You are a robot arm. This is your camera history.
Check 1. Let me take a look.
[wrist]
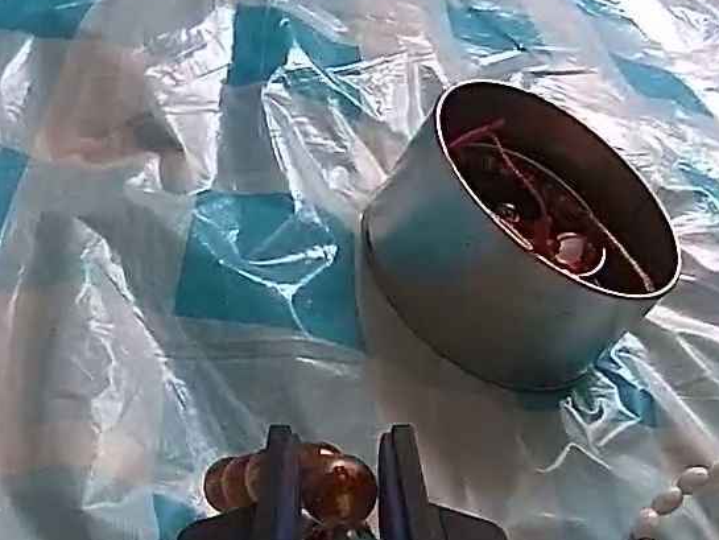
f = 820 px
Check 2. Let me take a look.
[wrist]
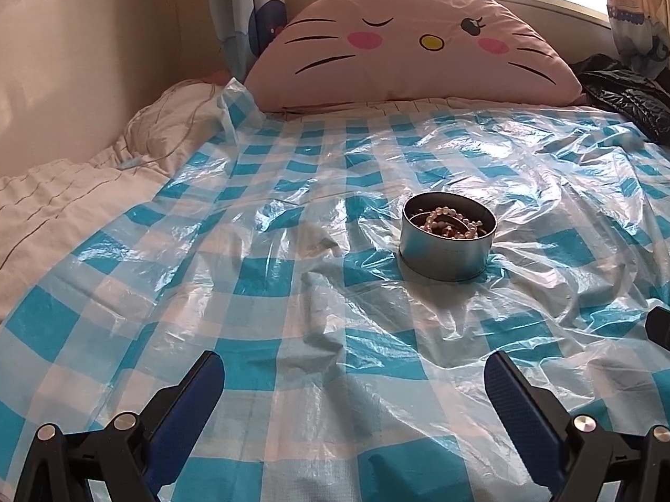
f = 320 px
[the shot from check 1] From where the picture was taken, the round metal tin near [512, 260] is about 22.4 cm away.
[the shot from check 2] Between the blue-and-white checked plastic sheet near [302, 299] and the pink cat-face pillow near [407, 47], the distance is 84.5 cm.
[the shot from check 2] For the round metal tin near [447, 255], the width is 9.0 cm.
